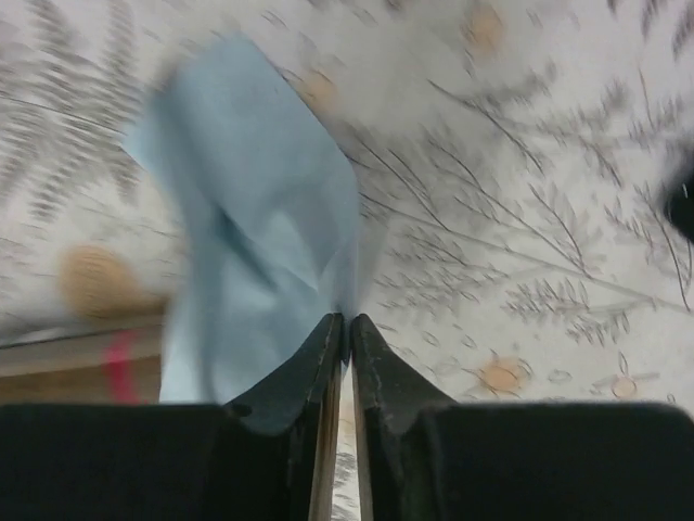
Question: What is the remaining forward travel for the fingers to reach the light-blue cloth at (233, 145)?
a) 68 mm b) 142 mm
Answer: a

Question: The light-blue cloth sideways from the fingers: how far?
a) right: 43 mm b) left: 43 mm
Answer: b

